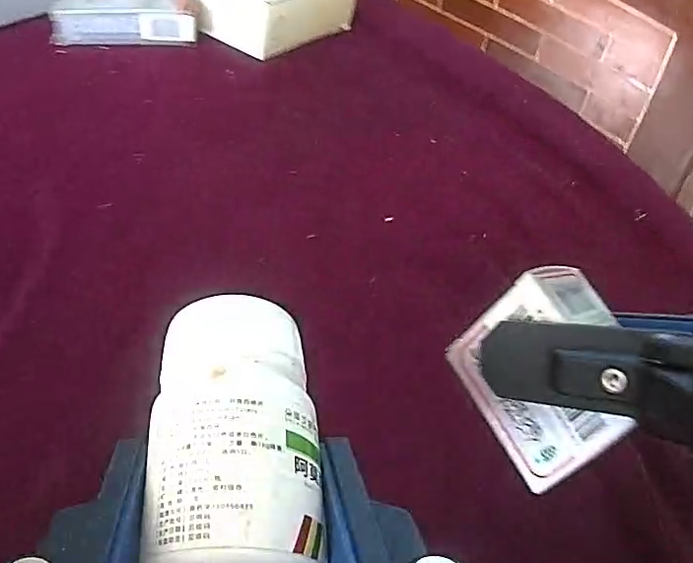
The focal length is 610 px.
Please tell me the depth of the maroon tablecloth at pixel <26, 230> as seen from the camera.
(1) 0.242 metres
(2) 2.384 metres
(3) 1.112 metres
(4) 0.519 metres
1
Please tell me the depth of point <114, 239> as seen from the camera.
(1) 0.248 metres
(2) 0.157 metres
1
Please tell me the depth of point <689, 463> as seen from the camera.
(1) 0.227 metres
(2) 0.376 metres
1
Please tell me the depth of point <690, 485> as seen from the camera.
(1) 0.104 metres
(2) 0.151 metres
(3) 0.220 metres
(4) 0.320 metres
3
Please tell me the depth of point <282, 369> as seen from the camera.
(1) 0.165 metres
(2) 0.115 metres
2
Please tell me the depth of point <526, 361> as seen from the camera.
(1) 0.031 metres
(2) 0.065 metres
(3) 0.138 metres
3
